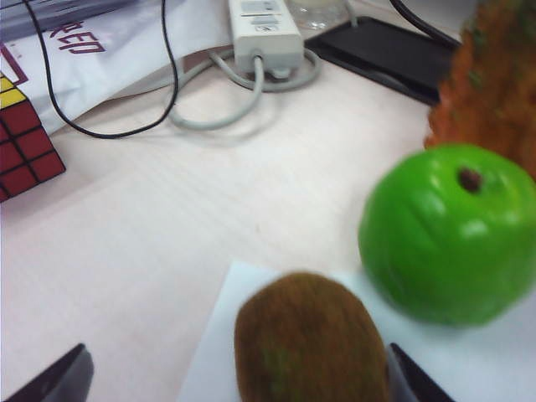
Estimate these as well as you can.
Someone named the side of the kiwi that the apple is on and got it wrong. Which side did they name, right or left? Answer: left
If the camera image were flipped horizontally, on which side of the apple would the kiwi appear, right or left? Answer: right
